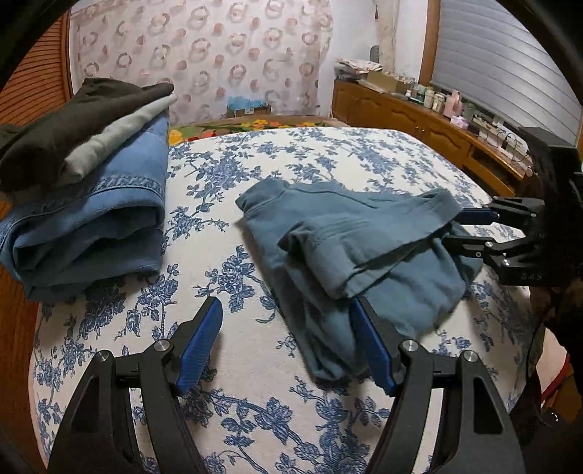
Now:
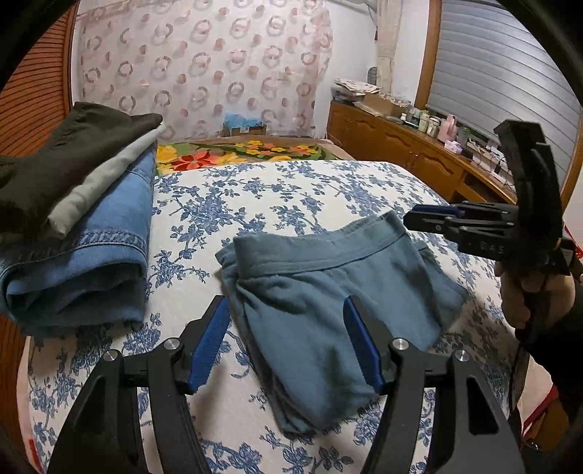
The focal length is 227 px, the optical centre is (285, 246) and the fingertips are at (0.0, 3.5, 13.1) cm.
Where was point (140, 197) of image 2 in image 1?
[156, 149]
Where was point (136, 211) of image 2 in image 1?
[154, 161]
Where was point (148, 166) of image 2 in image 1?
[162, 128]
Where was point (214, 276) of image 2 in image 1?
[234, 225]
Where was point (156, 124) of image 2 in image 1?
[168, 92]
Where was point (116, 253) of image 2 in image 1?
[134, 194]
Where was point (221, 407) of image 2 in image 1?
[244, 357]
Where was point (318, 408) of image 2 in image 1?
[351, 356]
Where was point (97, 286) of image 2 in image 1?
[112, 233]
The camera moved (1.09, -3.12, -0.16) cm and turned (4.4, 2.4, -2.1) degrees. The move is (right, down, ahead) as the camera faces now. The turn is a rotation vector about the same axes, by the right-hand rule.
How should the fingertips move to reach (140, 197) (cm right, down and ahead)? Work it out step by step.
In image 1: (156, 149)
Lens distortion: too large to triangulate
Estimated depth: about 15.8 cm
Right of the camera: about -12.2 cm
Down from the camera: about -4.1 cm
Offset = (right, down, depth) - fingertips = (-12.2, -4.1, 15.8) - (0.0, 3.5, 13.1) = (-12.2, -7.6, 2.7) cm
Between the fingers? no
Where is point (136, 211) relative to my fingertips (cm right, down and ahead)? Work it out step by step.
In image 1: (154, 161)
Lens distortion: too large to triangulate
Estimated depth: about 14.7 cm
Right of the camera: about -11.6 cm
Down from the camera: about -2.7 cm
Offset = (right, down, depth) - fingertips = (-11.6, -2.7, 14.7) - (0.0, 3.5, 13.1) = (-11.6, -6.2, 1.6) cm
Between the fingers? no
